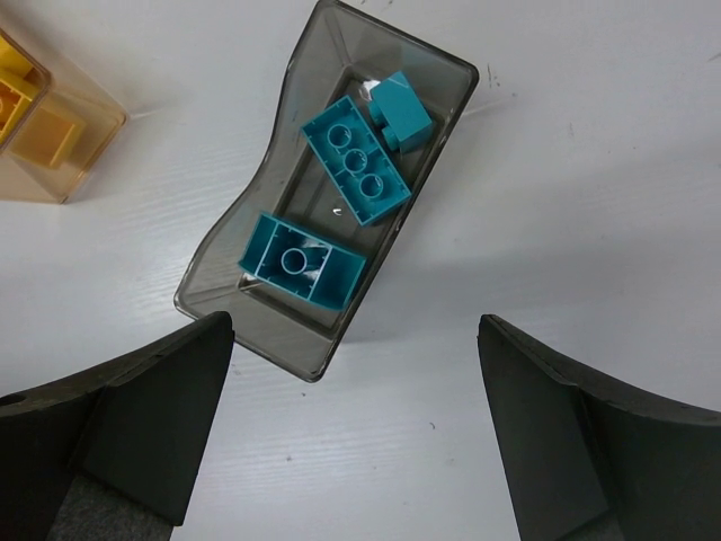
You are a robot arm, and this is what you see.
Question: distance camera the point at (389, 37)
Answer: 195mm

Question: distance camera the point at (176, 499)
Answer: 108mm

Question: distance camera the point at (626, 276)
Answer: 250mm

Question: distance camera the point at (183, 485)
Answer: 112mm

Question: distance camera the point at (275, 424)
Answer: 274mm

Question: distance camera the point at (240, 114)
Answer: 266mm

